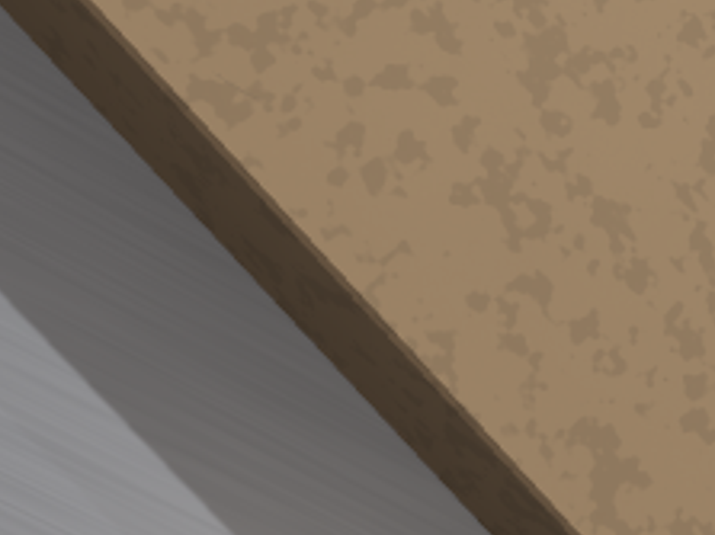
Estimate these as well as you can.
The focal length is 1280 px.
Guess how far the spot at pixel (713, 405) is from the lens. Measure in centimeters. 16.8
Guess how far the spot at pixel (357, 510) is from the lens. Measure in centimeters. 18.1
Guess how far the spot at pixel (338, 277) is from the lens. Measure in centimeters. 16.0
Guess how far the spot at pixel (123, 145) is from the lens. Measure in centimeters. 18.6
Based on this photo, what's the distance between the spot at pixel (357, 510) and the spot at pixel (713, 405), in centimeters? 5.2
